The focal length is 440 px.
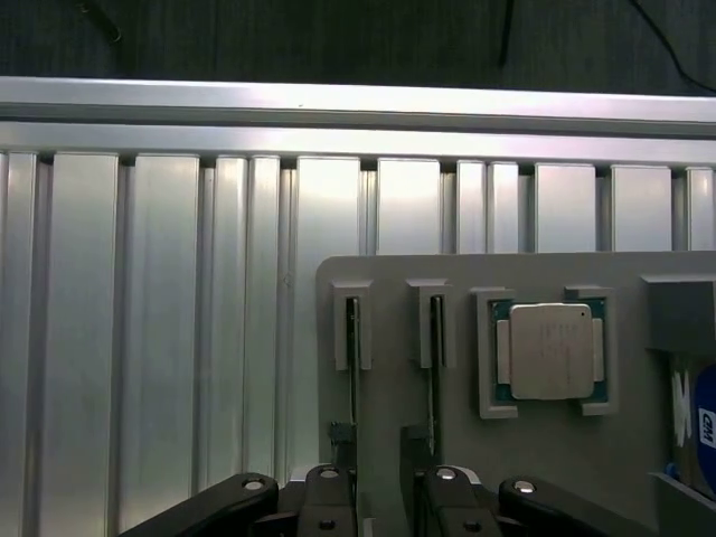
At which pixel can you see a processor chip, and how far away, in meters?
(547, 350), 0.197 meters

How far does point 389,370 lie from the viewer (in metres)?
0.206

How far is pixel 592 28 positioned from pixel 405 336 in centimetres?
127.1

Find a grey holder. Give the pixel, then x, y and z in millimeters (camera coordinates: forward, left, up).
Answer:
[392,291], at (210, -17, -8)

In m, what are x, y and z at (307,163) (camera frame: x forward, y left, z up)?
(0.219, 0.025, 0.055)

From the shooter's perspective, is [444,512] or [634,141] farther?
[634,141]

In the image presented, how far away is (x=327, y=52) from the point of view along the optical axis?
3.537 ft

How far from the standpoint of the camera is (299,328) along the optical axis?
21.4cm

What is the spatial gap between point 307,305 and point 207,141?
9.6cm

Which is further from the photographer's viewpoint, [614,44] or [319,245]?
[614,44]

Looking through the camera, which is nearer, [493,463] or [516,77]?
[493,463]

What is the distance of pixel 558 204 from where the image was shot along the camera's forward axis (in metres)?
0.221

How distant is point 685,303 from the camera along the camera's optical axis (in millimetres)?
190

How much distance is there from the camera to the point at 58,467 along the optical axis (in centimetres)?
21.0

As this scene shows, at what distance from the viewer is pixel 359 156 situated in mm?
221

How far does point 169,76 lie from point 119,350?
103.9cm

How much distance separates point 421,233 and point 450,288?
0.041 meters

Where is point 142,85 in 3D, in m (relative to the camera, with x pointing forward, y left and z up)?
(0.217, 0.107, 0.094)

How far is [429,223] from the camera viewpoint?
0.219 m
